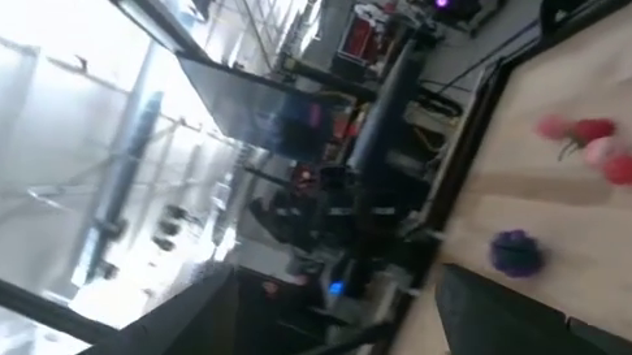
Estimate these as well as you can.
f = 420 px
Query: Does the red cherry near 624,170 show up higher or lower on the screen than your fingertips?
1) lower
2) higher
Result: 2)
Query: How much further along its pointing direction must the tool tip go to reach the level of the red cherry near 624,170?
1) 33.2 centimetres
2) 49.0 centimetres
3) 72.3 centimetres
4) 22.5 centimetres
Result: 4)
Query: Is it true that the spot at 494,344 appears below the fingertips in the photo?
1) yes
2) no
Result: 1)
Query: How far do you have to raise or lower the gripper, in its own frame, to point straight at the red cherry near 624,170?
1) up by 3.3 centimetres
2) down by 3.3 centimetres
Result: 2)
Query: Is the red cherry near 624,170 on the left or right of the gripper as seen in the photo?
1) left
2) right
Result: 2)
